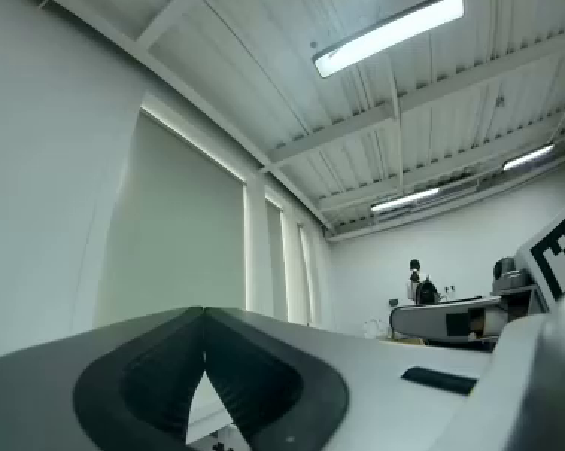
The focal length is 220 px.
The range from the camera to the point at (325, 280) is 4.40 m.
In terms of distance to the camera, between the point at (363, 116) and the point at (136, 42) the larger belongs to the point at (363, 116).
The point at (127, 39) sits 0.92 m from the camera.
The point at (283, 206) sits 3.38 m from the camera.
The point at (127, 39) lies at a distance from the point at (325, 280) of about 4.50 m.
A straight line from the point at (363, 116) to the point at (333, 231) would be 3.08 m long.
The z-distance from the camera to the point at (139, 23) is 0.95 m.
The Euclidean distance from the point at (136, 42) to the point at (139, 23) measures 0.19 m.
